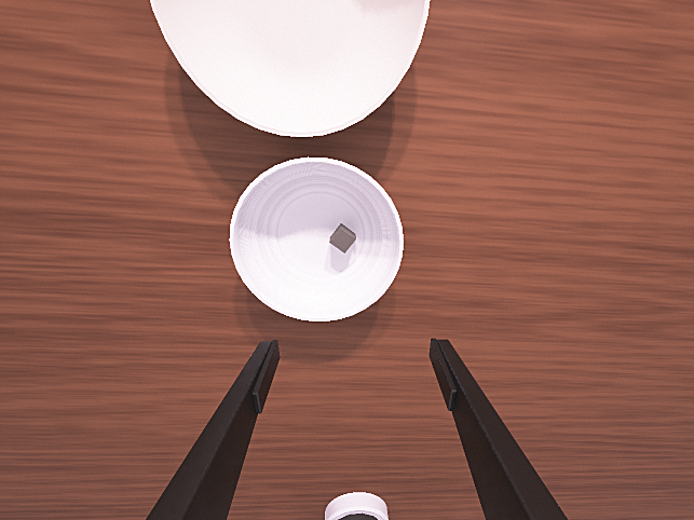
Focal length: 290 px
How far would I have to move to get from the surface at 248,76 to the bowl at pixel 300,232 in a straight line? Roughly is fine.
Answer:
Approximately 12 centimeters.
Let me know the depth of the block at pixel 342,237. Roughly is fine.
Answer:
About 25 centimeters from the camera.
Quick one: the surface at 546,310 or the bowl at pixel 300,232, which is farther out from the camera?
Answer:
I think the surface at 546,310.
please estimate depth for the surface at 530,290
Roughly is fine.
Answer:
I'd estimate 30 centimeters.
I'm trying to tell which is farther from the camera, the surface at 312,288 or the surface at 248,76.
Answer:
It would be the surface at 312,288.
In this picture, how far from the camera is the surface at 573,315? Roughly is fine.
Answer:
Estimated at 31 centimeters.
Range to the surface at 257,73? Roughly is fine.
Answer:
I'd estimate 22 centimeters.
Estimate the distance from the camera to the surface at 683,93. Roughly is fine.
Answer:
23 centimeters or so.
